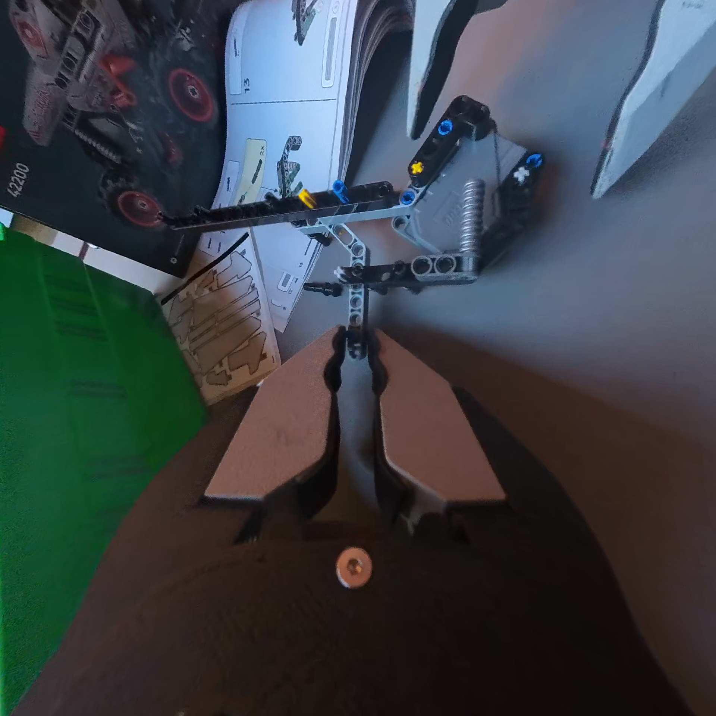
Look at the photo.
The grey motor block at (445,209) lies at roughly 117 millimeters from the camera.
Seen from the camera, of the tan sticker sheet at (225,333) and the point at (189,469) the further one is the tan sticker sheet at (225,333).
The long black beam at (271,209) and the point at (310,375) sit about 87 millimeters from each other.
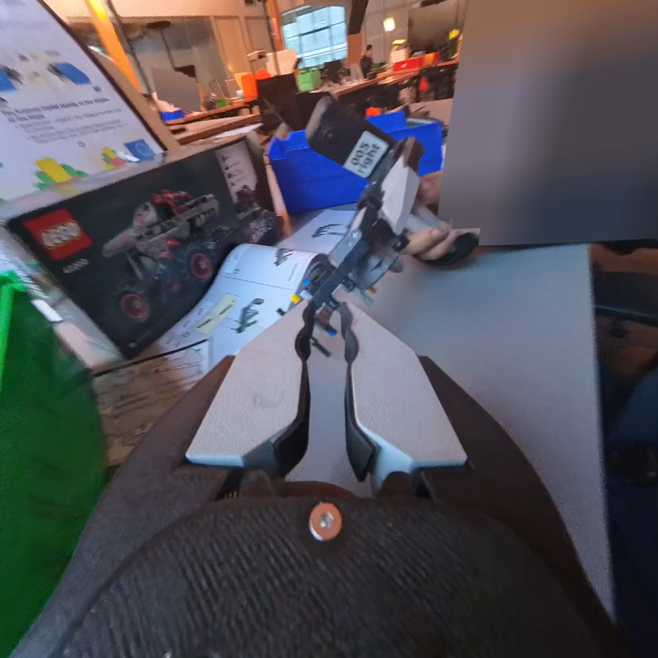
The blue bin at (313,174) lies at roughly 468 millimeters from the camera.
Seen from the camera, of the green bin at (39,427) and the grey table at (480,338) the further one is the grey table.
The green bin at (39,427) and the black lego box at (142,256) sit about 175 millimeters from each other.
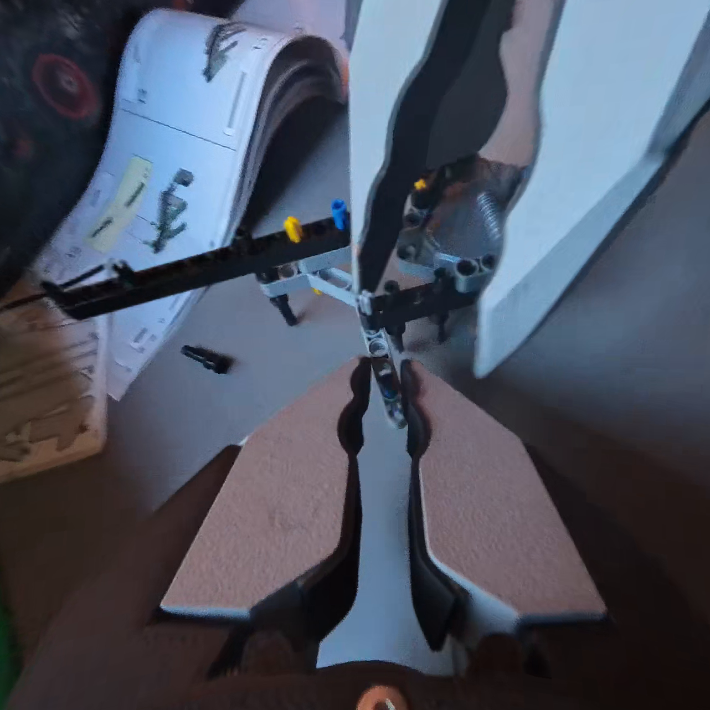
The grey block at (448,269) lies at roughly 148 millimeters from the camera.
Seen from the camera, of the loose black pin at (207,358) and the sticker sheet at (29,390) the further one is the sticker sheet.
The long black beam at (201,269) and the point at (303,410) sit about 77 millimeters from each other.
